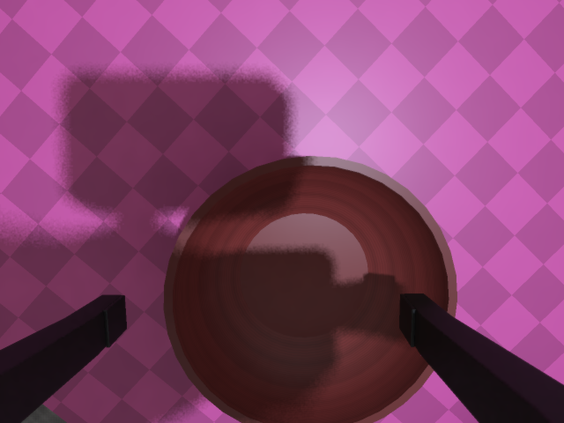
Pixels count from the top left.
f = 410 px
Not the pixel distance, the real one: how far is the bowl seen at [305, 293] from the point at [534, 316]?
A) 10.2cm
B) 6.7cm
A
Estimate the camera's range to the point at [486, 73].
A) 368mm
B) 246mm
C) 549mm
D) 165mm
D
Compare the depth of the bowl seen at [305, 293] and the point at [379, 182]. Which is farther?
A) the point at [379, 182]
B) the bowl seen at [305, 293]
B
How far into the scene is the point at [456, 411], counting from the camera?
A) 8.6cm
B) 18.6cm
B
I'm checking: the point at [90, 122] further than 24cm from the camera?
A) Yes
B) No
B
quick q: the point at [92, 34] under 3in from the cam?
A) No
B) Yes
A
